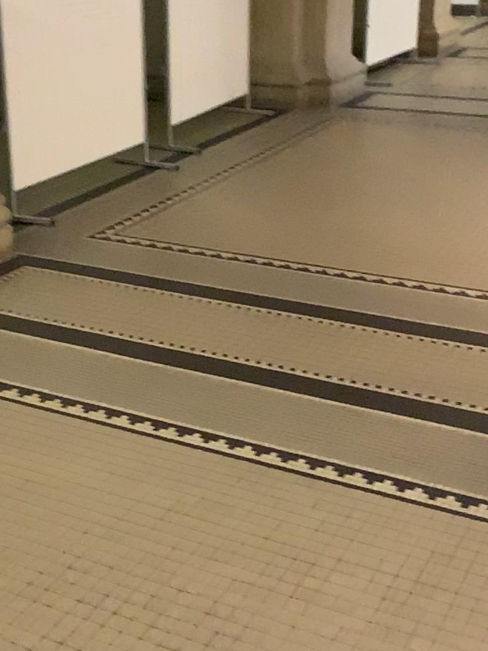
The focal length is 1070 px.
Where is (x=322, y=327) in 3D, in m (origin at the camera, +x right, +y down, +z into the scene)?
(0.27, 0.01, 3.77)

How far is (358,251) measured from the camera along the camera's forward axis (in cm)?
453

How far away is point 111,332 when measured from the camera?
377 centimetres

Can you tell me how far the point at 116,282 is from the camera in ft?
13.9

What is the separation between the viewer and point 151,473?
9.41 ft

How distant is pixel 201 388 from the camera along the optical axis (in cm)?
335

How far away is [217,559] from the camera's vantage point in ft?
8.21

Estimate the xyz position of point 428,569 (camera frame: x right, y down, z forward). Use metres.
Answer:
(0.41, 0.54, 2.46)

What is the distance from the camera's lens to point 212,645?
87.4 inches

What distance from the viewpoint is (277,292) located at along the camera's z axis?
13.5 feet

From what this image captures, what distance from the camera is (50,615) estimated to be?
2299 millimetres
